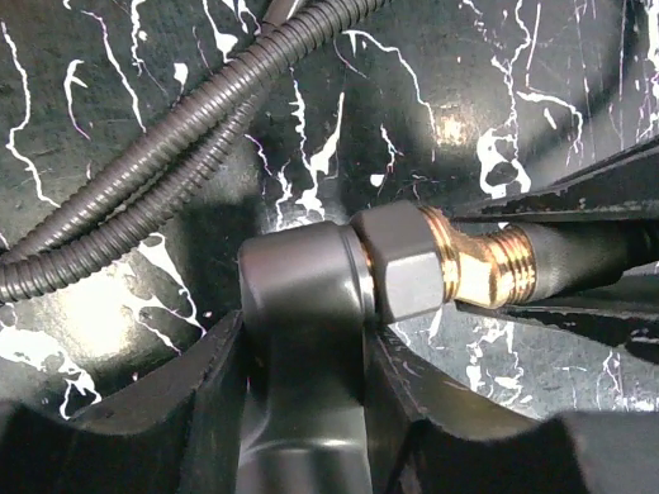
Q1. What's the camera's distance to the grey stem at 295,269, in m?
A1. 0.108 m.

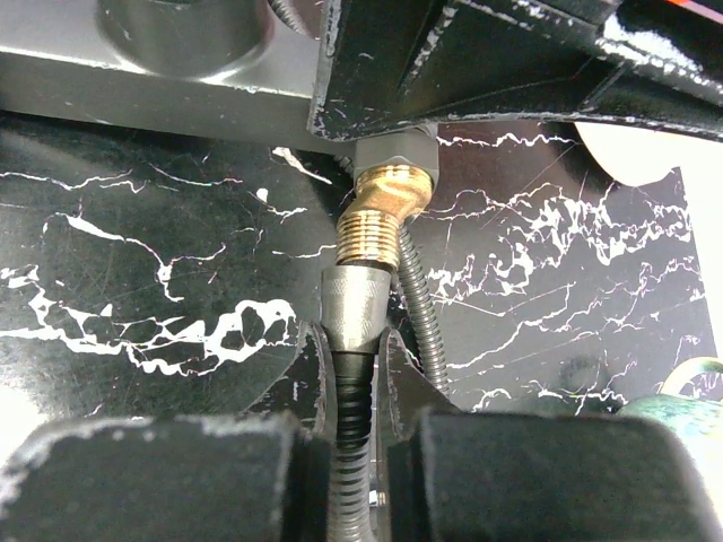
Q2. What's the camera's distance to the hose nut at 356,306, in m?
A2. 0.128 m.

